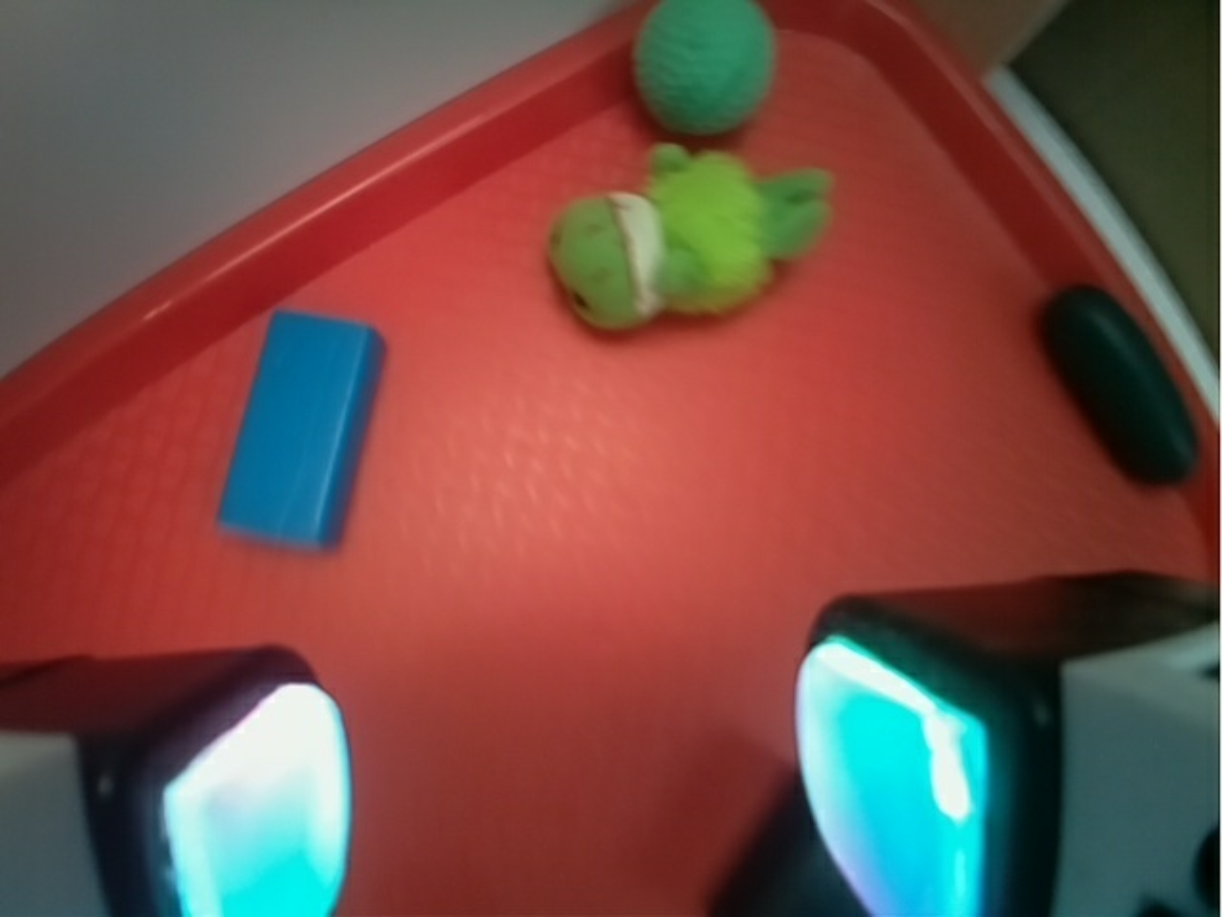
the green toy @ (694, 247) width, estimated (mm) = 44
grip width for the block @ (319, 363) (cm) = 3.0
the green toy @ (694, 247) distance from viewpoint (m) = 0.157
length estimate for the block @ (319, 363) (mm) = 59
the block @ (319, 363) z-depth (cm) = 16.3
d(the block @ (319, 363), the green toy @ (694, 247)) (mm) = 101
